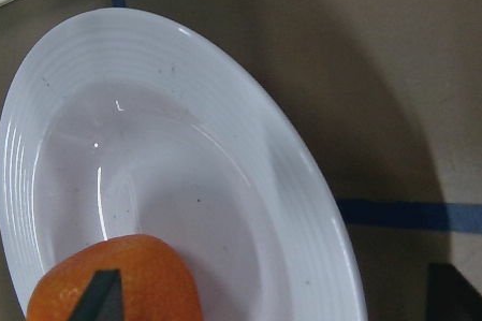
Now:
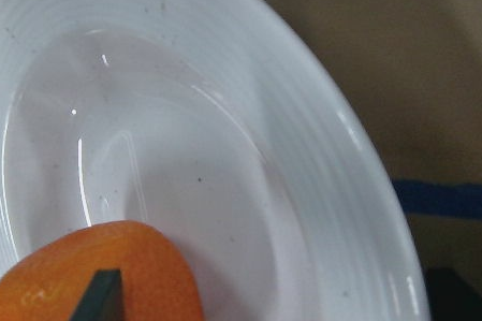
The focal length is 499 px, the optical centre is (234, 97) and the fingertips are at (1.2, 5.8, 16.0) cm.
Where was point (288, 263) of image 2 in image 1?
[268, 265]
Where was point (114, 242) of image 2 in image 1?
[131, 250]
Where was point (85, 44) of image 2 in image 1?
[107, 92]
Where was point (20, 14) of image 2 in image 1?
[55, 68]
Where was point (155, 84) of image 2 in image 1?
[162, 124]
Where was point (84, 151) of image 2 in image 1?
[102, 178]
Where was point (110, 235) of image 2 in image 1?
[127, 245]
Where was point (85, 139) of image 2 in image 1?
[103, 167]
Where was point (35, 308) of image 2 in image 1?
[72, 301]
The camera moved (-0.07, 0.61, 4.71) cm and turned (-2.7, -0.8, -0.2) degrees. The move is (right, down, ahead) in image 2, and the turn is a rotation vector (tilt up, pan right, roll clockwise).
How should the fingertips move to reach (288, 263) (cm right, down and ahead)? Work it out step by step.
In image 1: (268, 265)
Lens distortion: small
With the camera's turn undone = (268, 265) rotated by (2.7, 0.8, 0.2) degrees = (274, 239)
Disparity in y = 239 − 263 = -24 px
Pixels from centre = 239 − 97 = 142 px
Depth = (focal length × move down − pixels from centre × move ahead) / disparity = (499 × 0.61 − 142 × 4.71) / (-24) = (304.39 − 668.82) / (-24) = -364.43 / (-24) = 15.2 cm
Right of the camera = (x − centre x) × depth / focal length = (288 − 234) × 15.2 / 499 = 1.6 cm
Down from the camera = (y − centre y) × depth / focal length = (263 − 97) × 15.2 / 499 = 5.1 cm
From the fingertips = (right, down, depth) − fingertips = (1.6, 5.1, 15.2) − (1.2, 5.8, 16.0) = (0.4, -0.7, -0.8) cm
Between the fingers? yes
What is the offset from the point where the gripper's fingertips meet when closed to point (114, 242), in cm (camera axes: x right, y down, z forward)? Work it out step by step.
In image 1: (131, 250)
Lens distortion: small
With the camera's turn undone = (131, 250) rotated by (2.7, 0.8, 0.2) degrees = (139, 224)
Disparity in x = 139 − 114 = 25 px
Pixels from centre = 139 − 234 = -95 px
Depth = (focal length × move right − pixels from centre × move ahead) / disparity = (499 × (-0.07) − (-95) × 4.71) / 25 = (-34.93 − (-447.45)) / 25 = 412.52 / 25 = 16.5 cm
Right of the camera = (x − centre x) × depth / focal length = (114 − 234) × 16.5 / 499 = -4.0 cm
Down from the camera = (y − centre y) × depth / focal length = (242 − 97) × 16.5 / 499 = 4.8 cm
From the fingertips = (right, down, depth) − fingertips = (-4.0, 4.8, 16.5) − (1.2, 5.8, 16.0) = (-5.2, -1.0, 0.5) cm
Between the fingers? no
